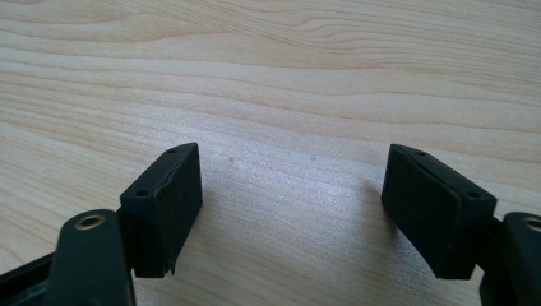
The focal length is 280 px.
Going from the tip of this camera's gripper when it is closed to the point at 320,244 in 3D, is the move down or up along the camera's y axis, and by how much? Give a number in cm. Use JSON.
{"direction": "down", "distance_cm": 2.4}

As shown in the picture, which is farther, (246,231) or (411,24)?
(411,24)

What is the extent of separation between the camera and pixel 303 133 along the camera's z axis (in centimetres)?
11.9

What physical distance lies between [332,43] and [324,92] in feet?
0.110

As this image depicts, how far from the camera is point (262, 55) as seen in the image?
14.0cm

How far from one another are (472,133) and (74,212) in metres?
0.164

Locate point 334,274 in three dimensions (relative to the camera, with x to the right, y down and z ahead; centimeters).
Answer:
(2.2, 4.1, 9.2)

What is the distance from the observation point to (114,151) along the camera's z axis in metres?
0.114

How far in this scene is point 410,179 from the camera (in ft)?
0.259

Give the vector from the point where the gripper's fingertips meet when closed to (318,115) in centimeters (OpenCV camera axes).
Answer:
(1.3, -2.5, 1.1)

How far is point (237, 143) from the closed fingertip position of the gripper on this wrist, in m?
0.026

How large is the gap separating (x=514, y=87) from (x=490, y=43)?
0.098 feet

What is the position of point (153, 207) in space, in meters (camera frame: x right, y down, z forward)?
(-0.026, 0.012, 0.062)

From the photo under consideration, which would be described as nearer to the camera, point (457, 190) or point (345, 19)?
point (457, 190)

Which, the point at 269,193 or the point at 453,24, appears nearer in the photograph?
the point at 269,193

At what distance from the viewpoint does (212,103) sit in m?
0.126

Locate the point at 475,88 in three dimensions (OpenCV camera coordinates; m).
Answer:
(0.098, -0.031, 0.131)

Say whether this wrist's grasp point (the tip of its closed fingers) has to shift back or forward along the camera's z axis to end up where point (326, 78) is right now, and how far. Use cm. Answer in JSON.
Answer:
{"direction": "forward", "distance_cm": 2.1}

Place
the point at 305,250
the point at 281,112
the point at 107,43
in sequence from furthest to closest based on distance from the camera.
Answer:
the point at 107,43, the point at 281,112, the point at 305,250

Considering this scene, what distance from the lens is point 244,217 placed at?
102mm

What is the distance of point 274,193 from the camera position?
0.106 m

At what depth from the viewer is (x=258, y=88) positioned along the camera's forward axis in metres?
0.130

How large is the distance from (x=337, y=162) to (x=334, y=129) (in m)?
0.016

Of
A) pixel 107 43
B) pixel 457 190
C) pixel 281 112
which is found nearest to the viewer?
pixel 457 190

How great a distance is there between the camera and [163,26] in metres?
0.151

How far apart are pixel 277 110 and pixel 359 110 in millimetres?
37

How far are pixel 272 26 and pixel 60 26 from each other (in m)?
0.116
